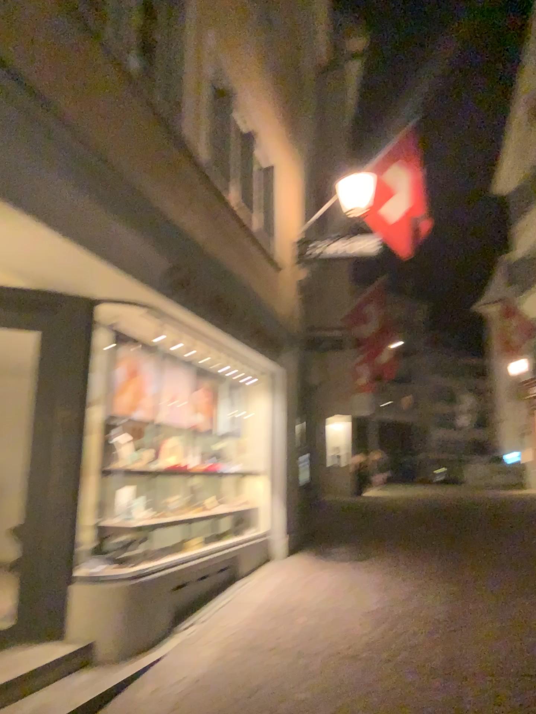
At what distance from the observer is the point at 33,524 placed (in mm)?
3959

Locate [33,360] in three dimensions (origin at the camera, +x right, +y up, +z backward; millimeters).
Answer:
(-1630, -73, -4160)

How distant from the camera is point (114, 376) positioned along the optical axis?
4867mm

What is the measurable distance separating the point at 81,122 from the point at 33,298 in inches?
49.7

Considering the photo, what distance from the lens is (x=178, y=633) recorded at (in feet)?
14.9

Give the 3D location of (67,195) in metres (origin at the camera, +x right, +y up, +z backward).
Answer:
(-1.17, 0.90, -3.47)

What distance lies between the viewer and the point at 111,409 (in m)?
4.80

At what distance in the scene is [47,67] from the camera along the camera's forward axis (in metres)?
3.33

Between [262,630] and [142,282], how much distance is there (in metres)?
2.80

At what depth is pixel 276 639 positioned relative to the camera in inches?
173

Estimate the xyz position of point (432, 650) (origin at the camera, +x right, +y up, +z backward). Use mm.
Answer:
(1169, -2121, -4199)

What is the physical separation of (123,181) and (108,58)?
0.91m

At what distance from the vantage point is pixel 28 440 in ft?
13.3

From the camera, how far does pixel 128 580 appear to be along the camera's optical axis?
14.0ft

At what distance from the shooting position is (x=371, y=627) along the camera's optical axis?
4.63 meters

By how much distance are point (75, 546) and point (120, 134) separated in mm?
2863
